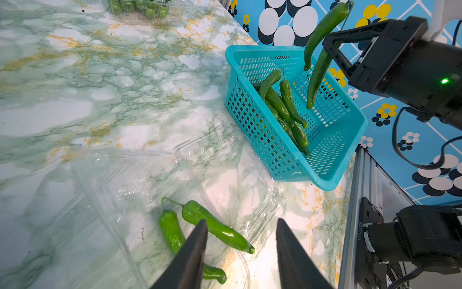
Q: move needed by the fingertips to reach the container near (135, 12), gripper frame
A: Head 21.3 centimetres to the left, 14.9 centimetres up and 34.1 centimetres forward.
